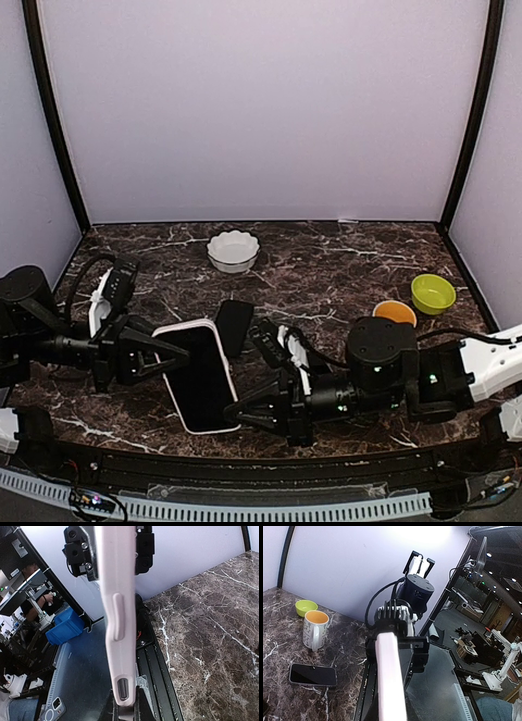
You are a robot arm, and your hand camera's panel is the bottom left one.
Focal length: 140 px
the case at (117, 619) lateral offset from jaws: left: 0.3 centimeters
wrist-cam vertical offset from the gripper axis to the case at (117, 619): up: 6.6 centimeters
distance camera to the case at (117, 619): 5.2 centimeters
